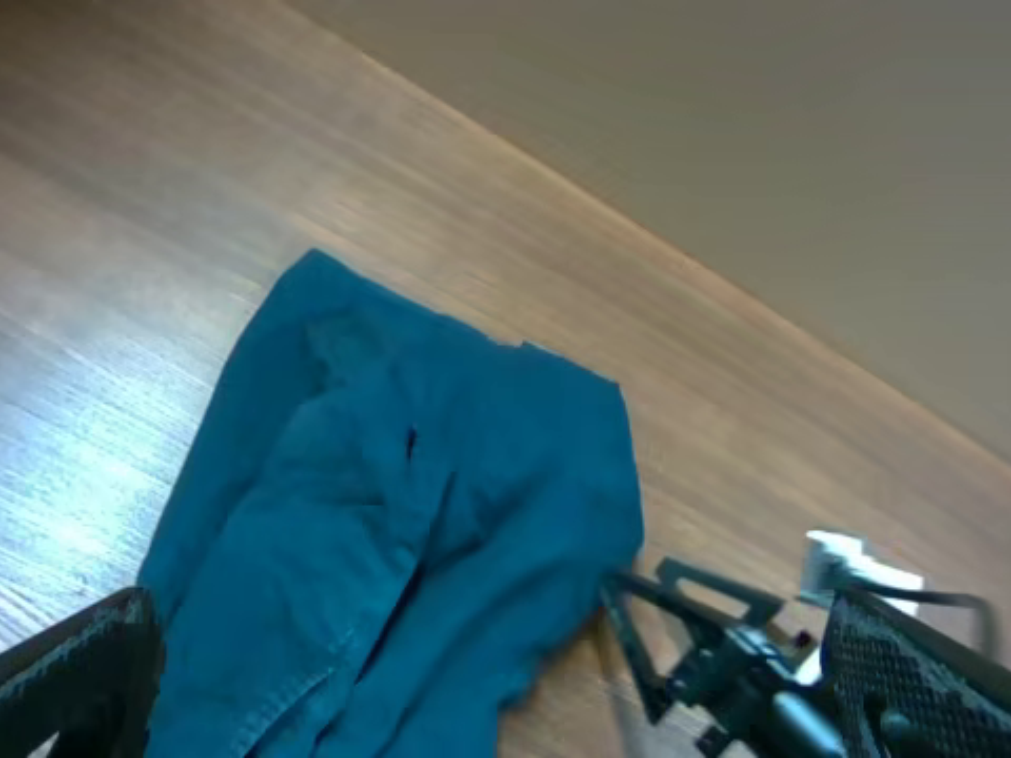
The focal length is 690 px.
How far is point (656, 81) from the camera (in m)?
0.516
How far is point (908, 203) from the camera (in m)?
0.499
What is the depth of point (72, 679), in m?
0.076
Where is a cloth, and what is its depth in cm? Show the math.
Pixel: (401, 523)
Endpoints: (180, 479), (558, 646)
Size in pixels = √((558 − 180)² + (646 − 479)²) = 413 px
True size ≈ 26.4 cm
Distance = focal length × true size / size in pixels = 690 × 26.4 / 413 = 44.1 cm
